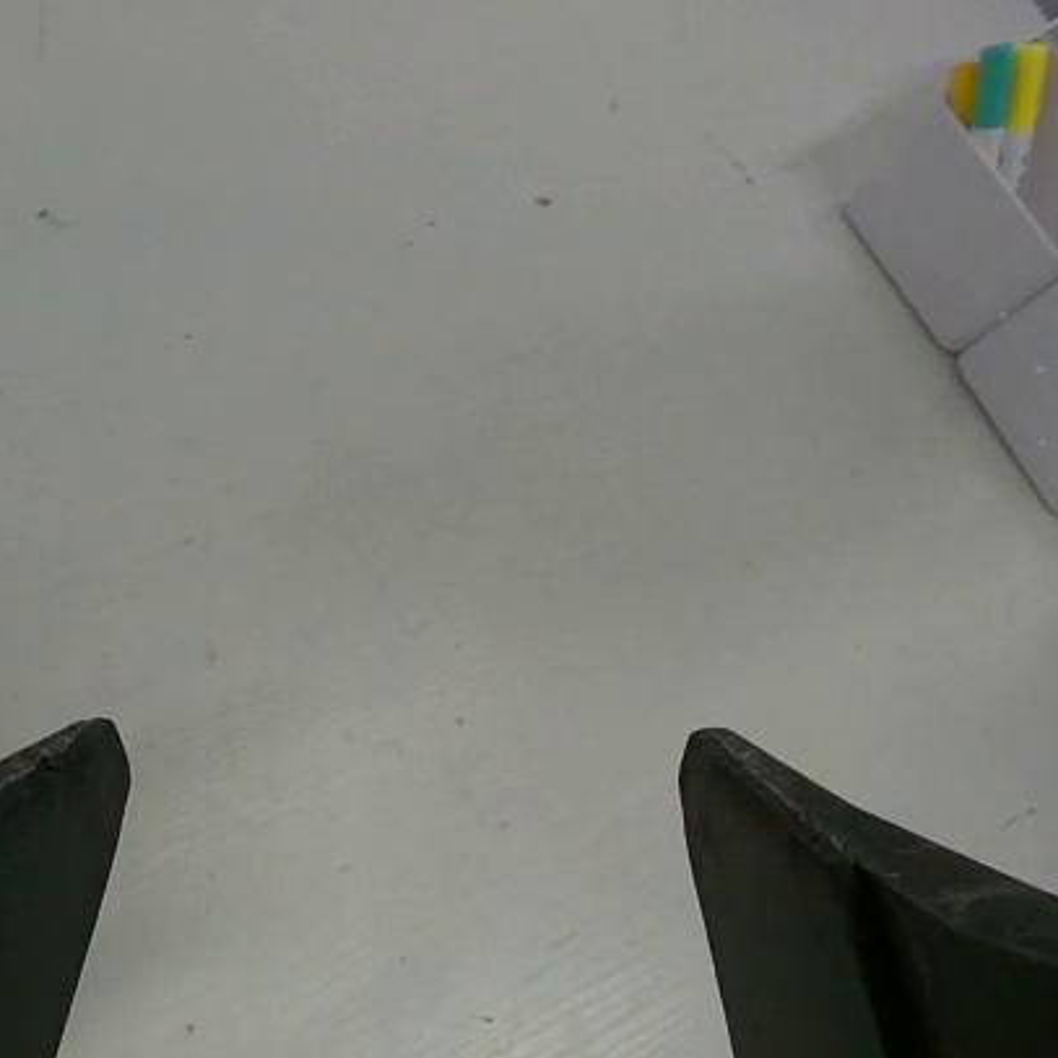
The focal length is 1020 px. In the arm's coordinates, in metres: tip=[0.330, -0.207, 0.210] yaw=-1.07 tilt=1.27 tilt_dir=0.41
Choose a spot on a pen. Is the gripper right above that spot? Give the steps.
Pen: at (1035, 53)
Going straight down, the gripper lands at: (247, 897)
Gap right in the picture ≈ 0.274 m
Gap up in the picture ≈ 0.326 m
Picture right, in the arm's axes = (cos(yaw), sin(yaw)) = (cos(-1.07), sin(-1.07)) = (0.480, -0.877)
Picture up, in the arm's axes = (-sin(yaw), cos(yaw)) = (0.877, 0.480)
Move = gap right × picture right + gap up × picture up = 0.274 × (0.480, -0.877) + 0.326 × (0.877, 0.480) = (0.417, -0.084) m
New position = tip + move = (0.330, -0.207) + (0.417, -0.084) = (0.747, -0.291) m
Distance to move = √(0.417² + (-0.084)²) = 0.425 m
Lined up (within 0.02 m)? 0.425 ≥ 0.02, so no
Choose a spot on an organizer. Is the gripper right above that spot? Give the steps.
Organizer: at (989, 261)
Going straight down, the gripper lands at: (247, 897)
Gap right in the picture ≈ 0.292 m
Gap up in the picture ≈ 0.273 m
Picture right, in the arm's axes = (cos(yaw), sin(yaw)) = (cos(-1.07), sin(-1.07)) = (0.480, -0.877)
Picture up, in the arm's axes = (-sin(yaw), cos(yaw)) = (0.877, 0.480)
Move = gap right × picture right + gap up × picture up = 0.292 × (0.480, -0.877) + 0.273 × (0.877, 0.480) = (0.380, -0.125) m
New position = tip + move = (0.330, -0.207) + (0.380, -0.125) = (0.710, -0.332) m
Distance to move = √(0.380² + (-0.125)²) = 0.400 m
Lined up (within 0.02 m)? 0.400 ≥ 0.02, so no
